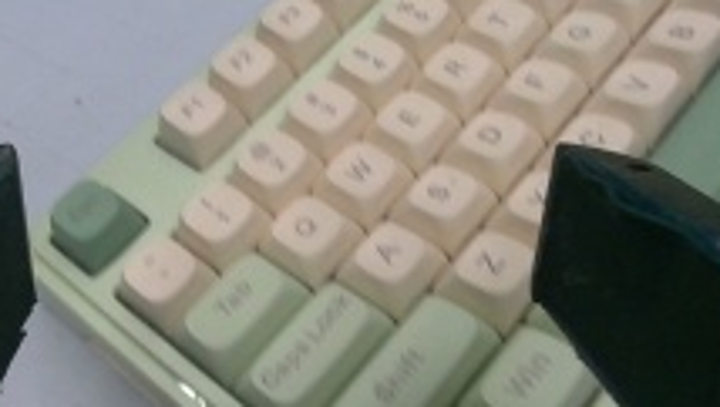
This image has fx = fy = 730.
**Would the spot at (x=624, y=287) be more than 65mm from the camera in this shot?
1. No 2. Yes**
2.

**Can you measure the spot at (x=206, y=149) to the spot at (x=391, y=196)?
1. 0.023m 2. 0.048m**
2.

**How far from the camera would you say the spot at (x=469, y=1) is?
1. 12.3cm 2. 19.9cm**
2.

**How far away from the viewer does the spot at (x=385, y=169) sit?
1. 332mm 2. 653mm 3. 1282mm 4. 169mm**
4.

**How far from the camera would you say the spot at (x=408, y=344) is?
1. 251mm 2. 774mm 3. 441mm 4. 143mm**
4.

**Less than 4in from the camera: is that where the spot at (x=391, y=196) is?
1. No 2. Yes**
1.

